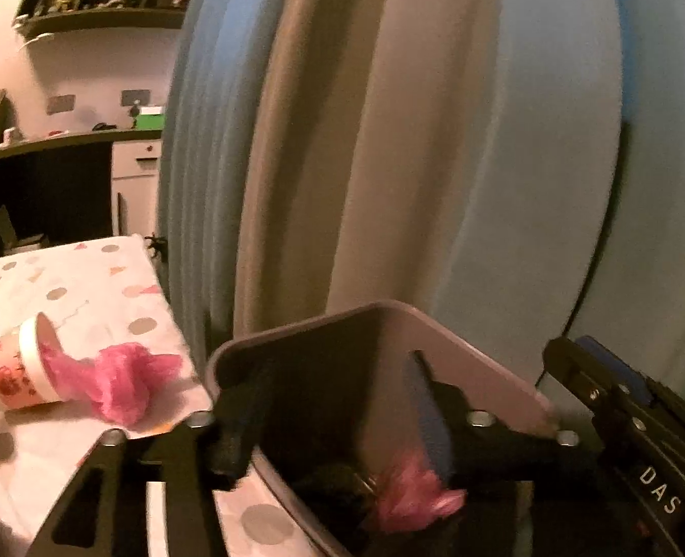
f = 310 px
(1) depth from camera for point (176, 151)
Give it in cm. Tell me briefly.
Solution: 75.6cm from the camera.
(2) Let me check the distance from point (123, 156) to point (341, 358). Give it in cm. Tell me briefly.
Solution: Looks like 117.2cm.
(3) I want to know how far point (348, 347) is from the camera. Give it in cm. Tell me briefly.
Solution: I'd say 31.2cm.
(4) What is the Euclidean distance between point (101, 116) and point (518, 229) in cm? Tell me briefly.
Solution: It comes to 186.0cm.
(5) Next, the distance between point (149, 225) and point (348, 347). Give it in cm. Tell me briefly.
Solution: I get 116.3cm.
